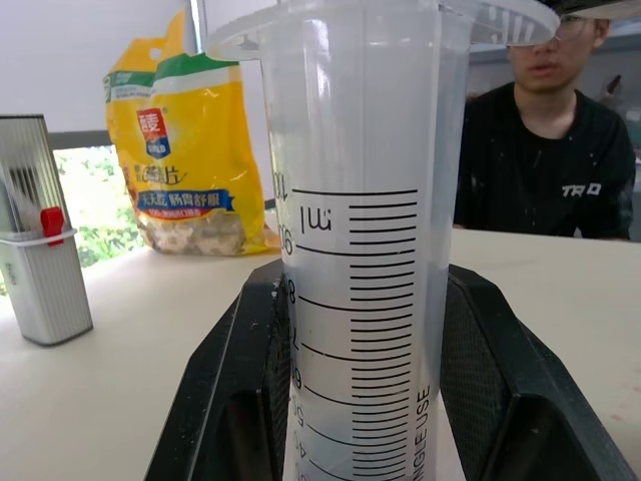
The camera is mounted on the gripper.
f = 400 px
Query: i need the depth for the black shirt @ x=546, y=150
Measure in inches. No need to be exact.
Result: It's 34 inches away.
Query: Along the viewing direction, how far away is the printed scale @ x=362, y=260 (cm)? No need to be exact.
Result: Roughly 7 centimetres from the viewpoint.
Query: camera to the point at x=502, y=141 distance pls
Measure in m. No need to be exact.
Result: Somewhere near 0.87 metres.
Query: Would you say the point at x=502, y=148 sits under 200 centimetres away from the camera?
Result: Yep
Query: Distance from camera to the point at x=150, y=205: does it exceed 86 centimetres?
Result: Nope
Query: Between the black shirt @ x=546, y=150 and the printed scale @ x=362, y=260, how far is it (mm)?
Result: 943 millimetres
